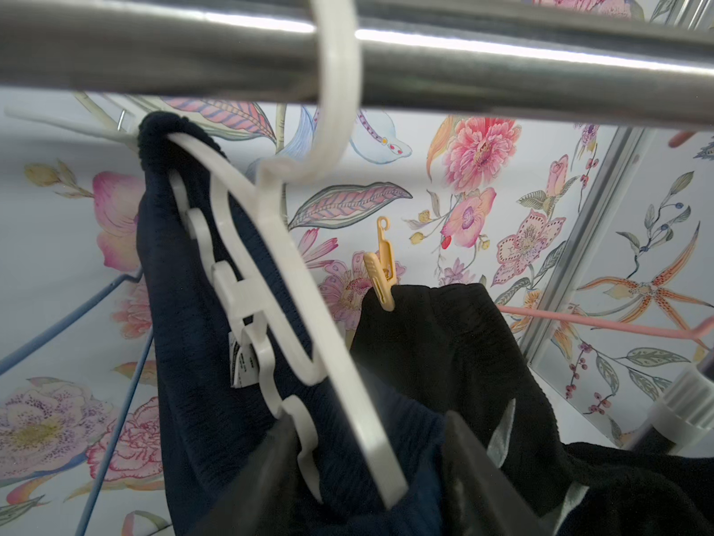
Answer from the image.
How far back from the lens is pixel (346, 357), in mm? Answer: 83
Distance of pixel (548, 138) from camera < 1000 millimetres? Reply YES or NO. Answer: YES
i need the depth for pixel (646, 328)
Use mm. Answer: 536
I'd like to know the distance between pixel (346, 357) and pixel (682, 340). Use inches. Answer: 27.7
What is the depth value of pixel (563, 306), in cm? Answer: 66.6
